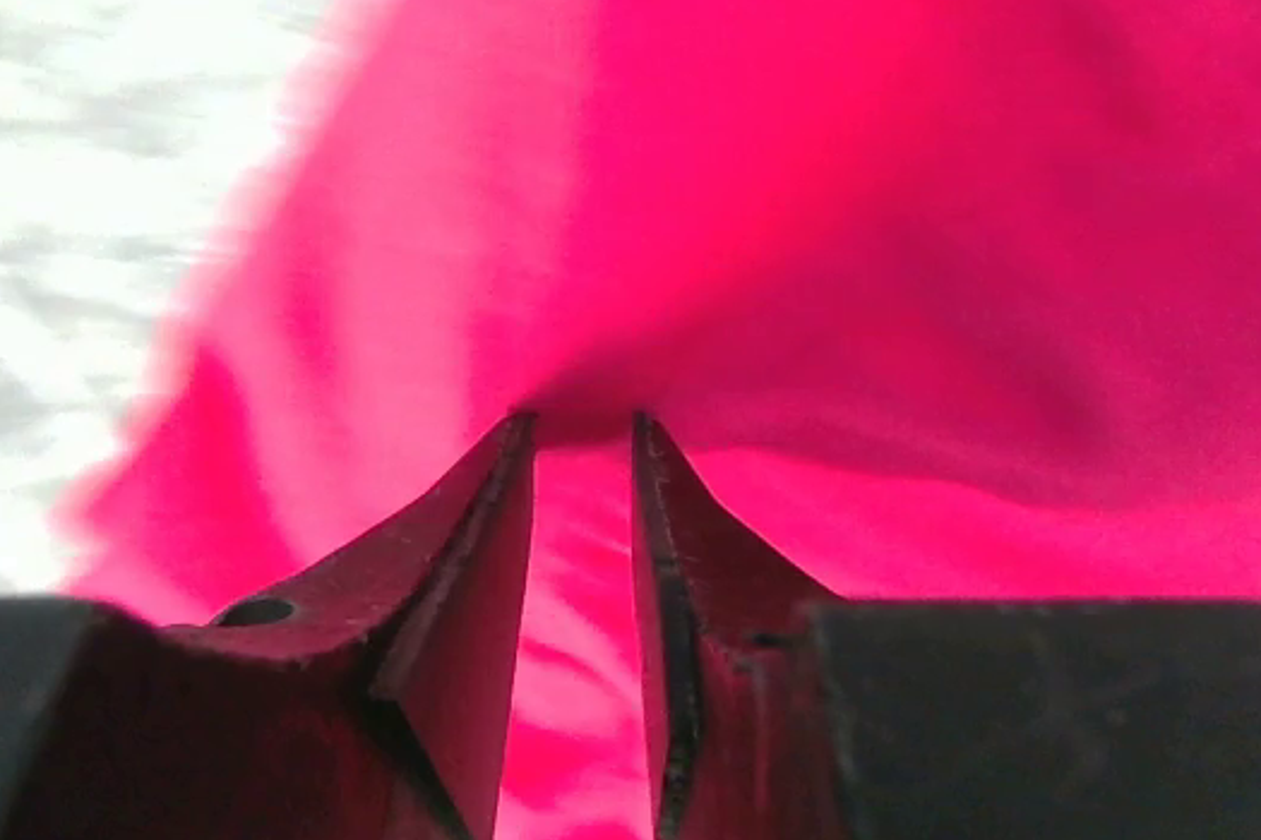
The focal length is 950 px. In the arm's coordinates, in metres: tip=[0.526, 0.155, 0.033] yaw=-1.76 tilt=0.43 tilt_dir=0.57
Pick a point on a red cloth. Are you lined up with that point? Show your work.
Red cloth: pixel (873, 116)
Going straight down, the gripper lands at: (589, 420)
Gap right in the picture ≈ 0.037 m
Gap up in the picture ≈ 0.053 m
Picture right, in the arm's axes = (cos(yaw), sin(yaw)) = (cos(-1.76), sin(-1.76)) = (-0.188, -0.982)
Picture up, in the arm's axes = (-sin(yaw), cos(yaw)) = (0.982, -0.188)
Move = gap right × picture right + gap up × picture up = 0.037 × (-0.188, -0.982) + 0.053 × (0.982, -0.188) = (0.045, -0.046) m
Target = tip + move = (0.526, 0.155) + (0.045, -0.046) = (0.571, 0.109) m
Distance to move = √(0.045² + (-0.046)²) = 0.064 m
Lined up (within 0.02 m)? 0.064 ≥ 0.02, so no
